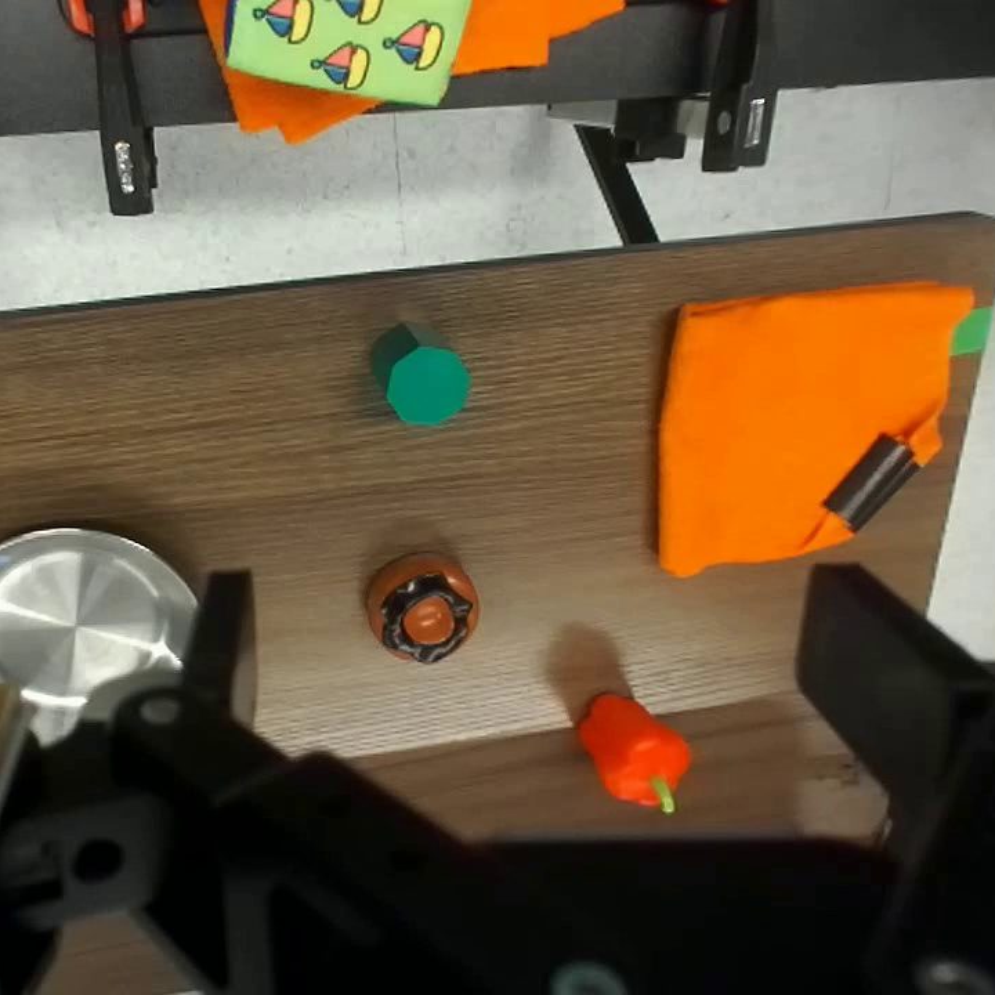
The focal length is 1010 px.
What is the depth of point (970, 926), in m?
0.07
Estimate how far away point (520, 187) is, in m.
1.18
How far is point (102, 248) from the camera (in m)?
1.14
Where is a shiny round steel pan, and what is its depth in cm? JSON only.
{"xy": [65, 610], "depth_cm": 52.4}
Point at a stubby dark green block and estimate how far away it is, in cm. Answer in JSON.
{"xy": [415, 364], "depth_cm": 47.0}
